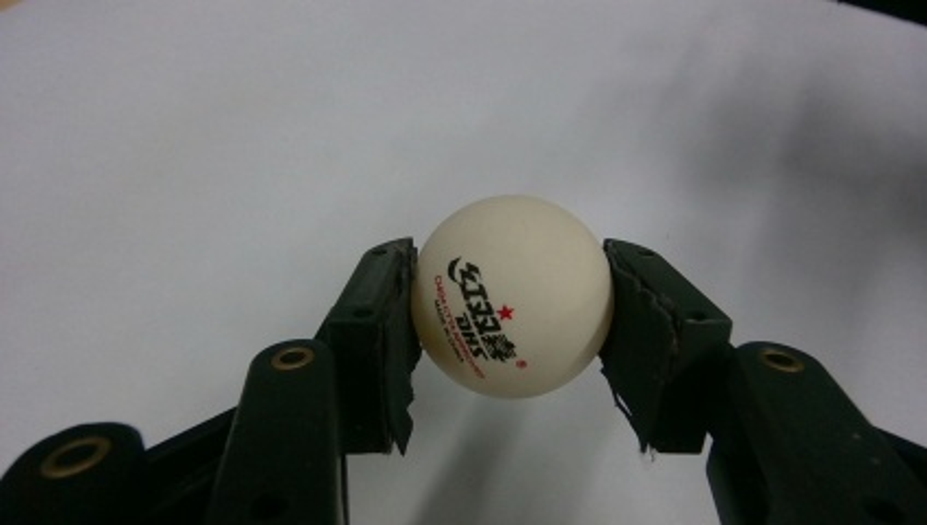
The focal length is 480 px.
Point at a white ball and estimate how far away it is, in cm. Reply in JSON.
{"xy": [512, 276], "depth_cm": 6.6}
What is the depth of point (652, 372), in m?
0.072
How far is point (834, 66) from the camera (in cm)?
24.4
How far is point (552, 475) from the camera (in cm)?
13.2
